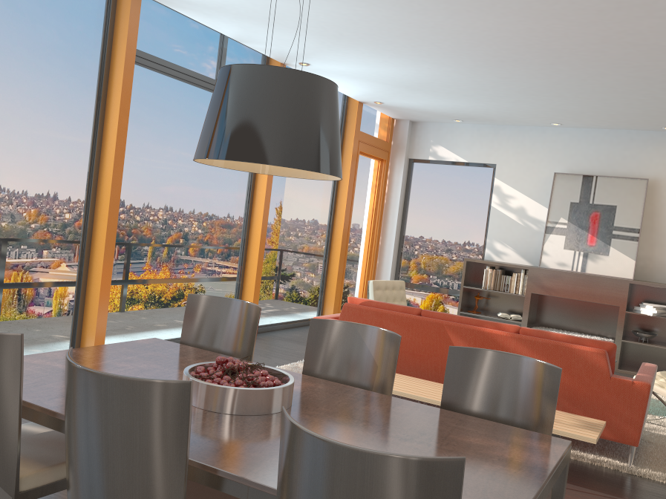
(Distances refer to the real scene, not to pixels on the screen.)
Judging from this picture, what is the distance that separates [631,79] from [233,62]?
4.02m

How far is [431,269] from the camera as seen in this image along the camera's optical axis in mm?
10156

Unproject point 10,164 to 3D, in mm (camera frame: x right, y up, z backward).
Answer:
(-2391, 630, -4939)

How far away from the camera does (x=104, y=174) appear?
5.58 metres

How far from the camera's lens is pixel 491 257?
9.63m

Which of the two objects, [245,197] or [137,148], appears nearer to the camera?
[137,148]

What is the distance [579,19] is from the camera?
15.9 ft

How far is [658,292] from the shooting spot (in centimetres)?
841

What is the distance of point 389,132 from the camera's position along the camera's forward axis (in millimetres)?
10155

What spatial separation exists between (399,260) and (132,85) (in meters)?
5.57

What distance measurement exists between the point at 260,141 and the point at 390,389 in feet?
4.31

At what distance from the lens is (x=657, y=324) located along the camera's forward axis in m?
8.41

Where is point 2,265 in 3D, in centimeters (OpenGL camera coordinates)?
(-247, -12, -499)

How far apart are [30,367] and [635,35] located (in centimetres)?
475

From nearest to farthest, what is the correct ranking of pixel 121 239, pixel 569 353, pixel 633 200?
pixel 569 353 < pixel 121 239 < pixel 633 200

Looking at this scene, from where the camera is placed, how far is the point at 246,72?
2.29 meters

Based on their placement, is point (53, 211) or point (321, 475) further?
point (53, 211)

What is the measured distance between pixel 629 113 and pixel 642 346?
3023 millimetres

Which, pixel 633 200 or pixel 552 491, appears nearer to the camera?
pixel 552 491

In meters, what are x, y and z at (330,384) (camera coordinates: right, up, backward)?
(-0.01, -0.61, -2.96)

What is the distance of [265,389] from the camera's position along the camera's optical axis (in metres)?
2.39

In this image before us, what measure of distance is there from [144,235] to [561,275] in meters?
5.28

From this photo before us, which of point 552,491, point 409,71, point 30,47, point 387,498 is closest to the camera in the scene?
point 387,498
